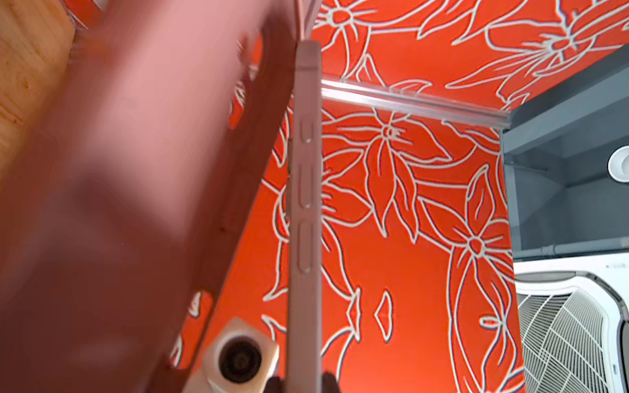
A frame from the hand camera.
(1) The spot at pixel (547, 250) or the phone seen at (304, 219): which one is nearer the camera? Answer in JSON.
Solution: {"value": "phone seen at (304, 219)"}
(2) The spot at pixel (234, 210) or the spot at pixel (350, 194): which one is nearer the camera? Answer in JSON.
Solution: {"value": "spot at pixel (234, 210)"}
(3) The spot at pixel (395, 3) or the spot at pixel (443, 95): which one is nearer the camera? Answer in JSON.
Solution: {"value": "spot at pixel (395, 3)"}
(4) Let me know the depth of the spot at pixel (386, 315). (in cm) No need to be exact. Answer in JSON.
Solution: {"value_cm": 69}
(5) depth from camera for the spot at pixel (461, 303)
(in cm) No need to be exact. Answer in JSON.
Solution: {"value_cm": 74}
